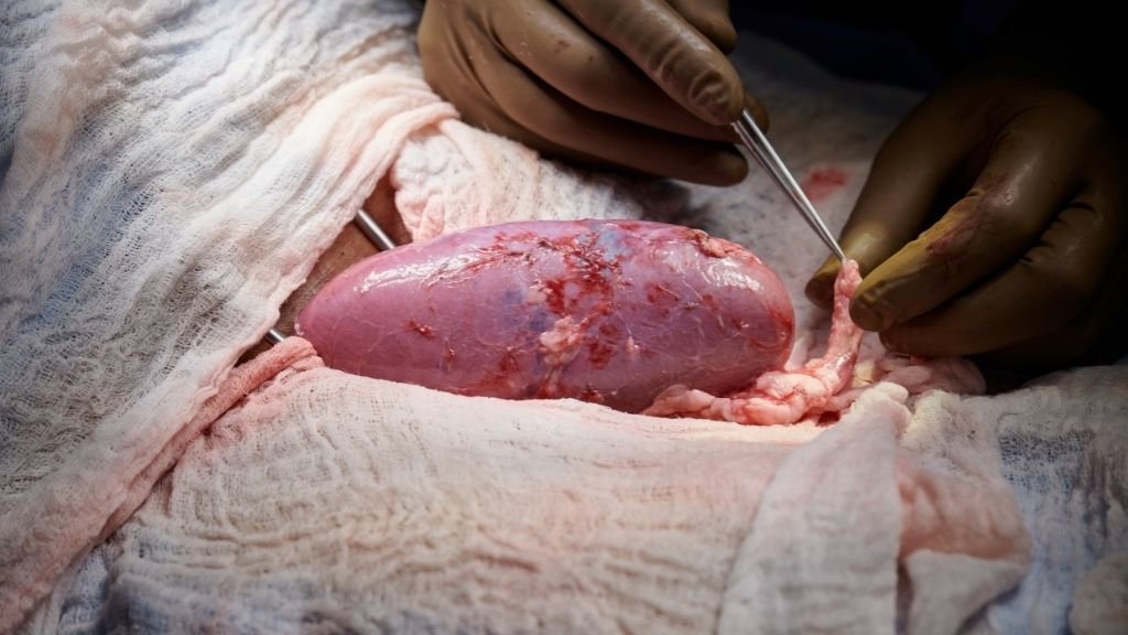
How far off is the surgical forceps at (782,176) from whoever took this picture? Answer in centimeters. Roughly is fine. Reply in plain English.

Approximately 34 centimetres.

